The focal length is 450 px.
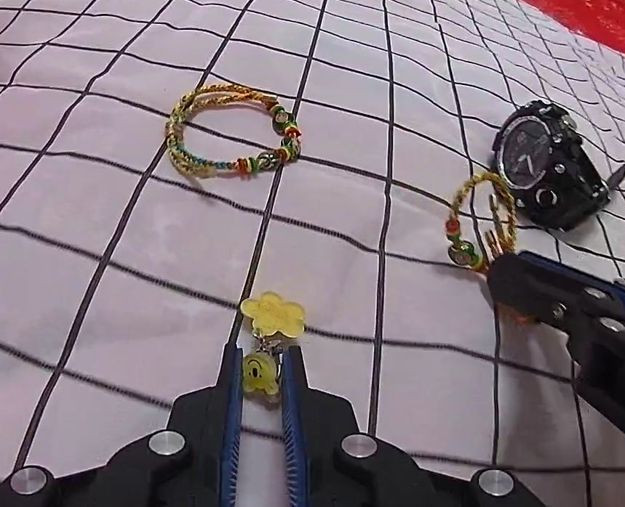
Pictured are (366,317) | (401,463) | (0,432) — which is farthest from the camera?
(366,317)

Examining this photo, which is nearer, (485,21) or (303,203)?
(303,203)

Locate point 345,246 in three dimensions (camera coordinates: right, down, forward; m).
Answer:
(0.013, -0.003, 0.167)

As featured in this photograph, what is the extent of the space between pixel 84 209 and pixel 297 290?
0.081 metres

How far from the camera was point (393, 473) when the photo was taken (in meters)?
0.071

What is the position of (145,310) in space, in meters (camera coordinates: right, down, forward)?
(-0.051, 0.018, 0.130)

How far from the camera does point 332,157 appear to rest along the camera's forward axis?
0.630 ft

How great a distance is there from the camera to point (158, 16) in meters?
0.227

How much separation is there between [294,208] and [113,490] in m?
0.126

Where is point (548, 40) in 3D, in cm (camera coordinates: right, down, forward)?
(27.1, -23.4, 40.8)

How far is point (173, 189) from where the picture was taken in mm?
158

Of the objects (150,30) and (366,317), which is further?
(150,30)

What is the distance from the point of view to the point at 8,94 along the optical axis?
6.56 inches

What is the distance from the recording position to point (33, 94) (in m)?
0.169

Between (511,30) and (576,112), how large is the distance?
13.6 cm

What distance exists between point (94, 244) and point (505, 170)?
193mm

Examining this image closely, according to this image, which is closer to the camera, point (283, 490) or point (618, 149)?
point (283, 490)

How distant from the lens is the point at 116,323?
12.4cm

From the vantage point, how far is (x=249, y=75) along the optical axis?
0.211 metres

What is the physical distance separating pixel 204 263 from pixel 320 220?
0.160 feet

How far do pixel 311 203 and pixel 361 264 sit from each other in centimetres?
3.1

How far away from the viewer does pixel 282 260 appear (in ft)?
0.510

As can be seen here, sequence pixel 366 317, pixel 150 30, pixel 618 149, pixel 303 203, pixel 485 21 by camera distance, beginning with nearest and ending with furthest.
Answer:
pixel 366 317
pixel 303 203
pixel 150 30
pixel 618 149
pixel 485 21
